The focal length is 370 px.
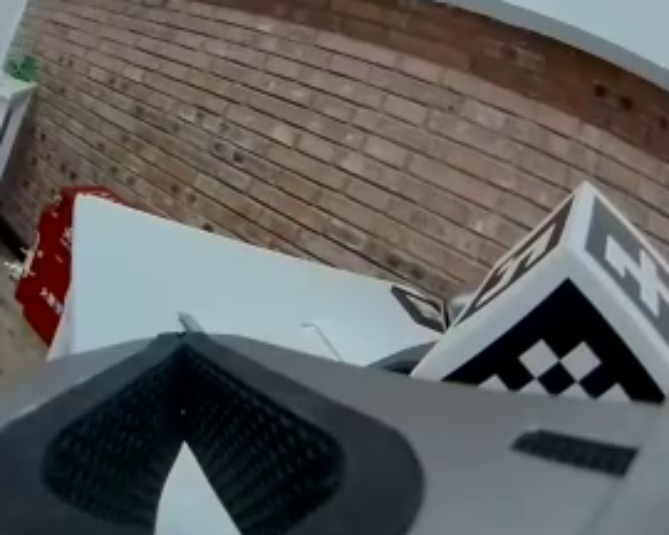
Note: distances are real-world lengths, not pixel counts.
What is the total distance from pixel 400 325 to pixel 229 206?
0.610 metres

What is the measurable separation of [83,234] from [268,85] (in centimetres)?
79.5

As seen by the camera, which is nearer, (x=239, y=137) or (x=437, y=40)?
(x=437, y=40)

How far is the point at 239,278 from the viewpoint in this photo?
1.644 feet

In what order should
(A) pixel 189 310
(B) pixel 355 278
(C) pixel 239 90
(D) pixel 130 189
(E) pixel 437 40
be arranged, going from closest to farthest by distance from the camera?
(A) pixel 189 310 → (B) pixel 355 278 → (E) pixel 437 40 → (C) pixel 239 90 → (D) pixel 130 189

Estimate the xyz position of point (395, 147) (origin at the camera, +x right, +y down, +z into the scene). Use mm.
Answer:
(162, -289, 955)

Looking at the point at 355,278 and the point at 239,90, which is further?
the point at 239,90

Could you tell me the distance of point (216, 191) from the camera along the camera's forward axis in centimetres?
105.0

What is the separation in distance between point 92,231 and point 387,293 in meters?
0.587

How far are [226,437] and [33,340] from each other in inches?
51.50

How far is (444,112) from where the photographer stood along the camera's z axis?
0.924 meters

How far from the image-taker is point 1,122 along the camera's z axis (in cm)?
74.7

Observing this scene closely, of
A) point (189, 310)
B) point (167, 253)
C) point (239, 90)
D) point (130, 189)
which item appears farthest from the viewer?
point (130, 189)

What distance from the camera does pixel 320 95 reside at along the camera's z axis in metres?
0.961

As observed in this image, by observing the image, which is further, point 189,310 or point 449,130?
point 449,130

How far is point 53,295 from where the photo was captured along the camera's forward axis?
1003 mm

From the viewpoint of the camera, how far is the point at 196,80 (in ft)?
3.297

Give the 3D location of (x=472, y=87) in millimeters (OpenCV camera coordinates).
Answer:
(365, -410, 905)

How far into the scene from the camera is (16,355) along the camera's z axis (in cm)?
91.2

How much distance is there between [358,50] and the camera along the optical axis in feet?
3.040

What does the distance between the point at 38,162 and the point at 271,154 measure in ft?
3.398

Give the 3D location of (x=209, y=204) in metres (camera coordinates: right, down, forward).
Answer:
(-0.356, -0.175, 1.057)

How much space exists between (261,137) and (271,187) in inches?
5.69
